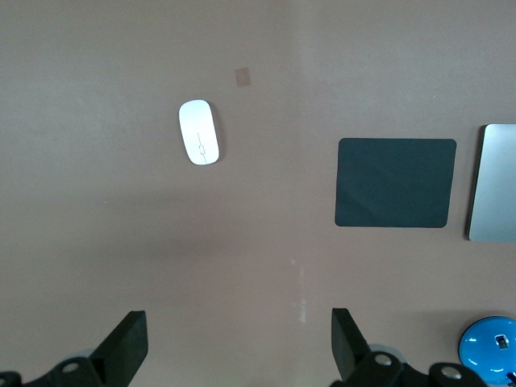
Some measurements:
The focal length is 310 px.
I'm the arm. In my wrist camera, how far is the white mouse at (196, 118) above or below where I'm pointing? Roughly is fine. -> 165 mm up
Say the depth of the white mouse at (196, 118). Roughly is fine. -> About 550 mm
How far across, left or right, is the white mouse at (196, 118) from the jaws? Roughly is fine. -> 103 mm to the left
